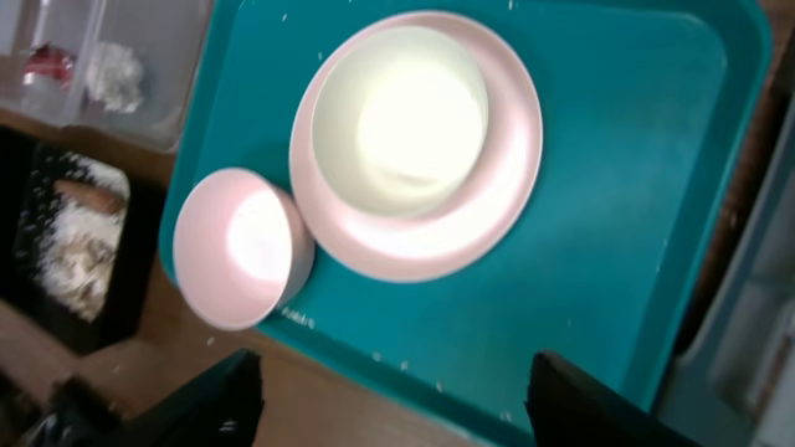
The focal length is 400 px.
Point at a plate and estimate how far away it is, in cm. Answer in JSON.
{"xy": [415, 248], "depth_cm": 28.4}
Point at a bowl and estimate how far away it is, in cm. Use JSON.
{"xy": [244, 243], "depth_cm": 35.4}
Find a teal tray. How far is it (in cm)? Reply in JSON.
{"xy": [647, 67], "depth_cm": 23.8}
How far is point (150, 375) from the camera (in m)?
0.402
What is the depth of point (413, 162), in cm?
28.6
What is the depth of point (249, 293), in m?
0.340
